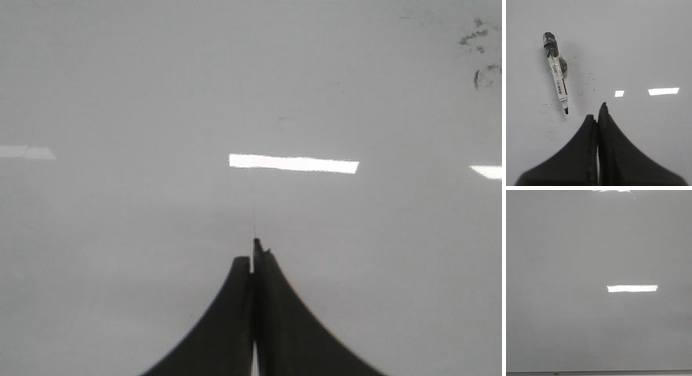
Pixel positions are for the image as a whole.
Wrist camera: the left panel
For the tool tip to get to the whiteboard @ [156, 78], move it 8cm left, 4cm up and 23cm forward.
